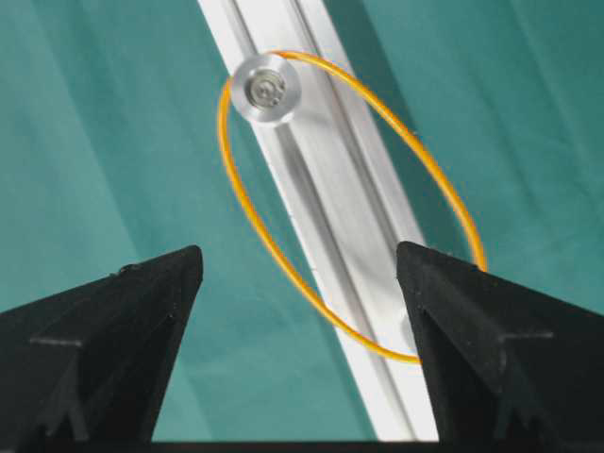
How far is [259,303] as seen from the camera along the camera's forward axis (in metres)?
0.344

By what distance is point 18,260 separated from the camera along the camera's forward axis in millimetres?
350

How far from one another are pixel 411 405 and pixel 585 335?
9.45 inches

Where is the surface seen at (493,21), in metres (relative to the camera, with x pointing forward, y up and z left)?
(0.332, 0.116, -0.106)

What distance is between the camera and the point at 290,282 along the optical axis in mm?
342

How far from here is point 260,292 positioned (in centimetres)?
34.3

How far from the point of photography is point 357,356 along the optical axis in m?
0.314

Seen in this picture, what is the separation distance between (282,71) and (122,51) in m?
0.117

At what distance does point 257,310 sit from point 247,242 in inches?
1.54

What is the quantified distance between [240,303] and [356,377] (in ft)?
0.253

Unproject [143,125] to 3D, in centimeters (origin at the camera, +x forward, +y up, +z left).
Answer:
(34.4, 6.1, 8.6)

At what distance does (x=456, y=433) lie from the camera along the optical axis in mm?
119

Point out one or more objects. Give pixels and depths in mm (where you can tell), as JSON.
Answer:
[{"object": "round-headed shaft", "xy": [266, 92], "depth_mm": 279}, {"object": "rail", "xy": [330, 217], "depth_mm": 314}, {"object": "band", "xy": [265, 237]}]

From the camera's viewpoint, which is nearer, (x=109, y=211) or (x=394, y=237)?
(x=394, y=237)

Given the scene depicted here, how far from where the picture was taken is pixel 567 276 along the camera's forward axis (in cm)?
33.4

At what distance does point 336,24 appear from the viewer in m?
0.336
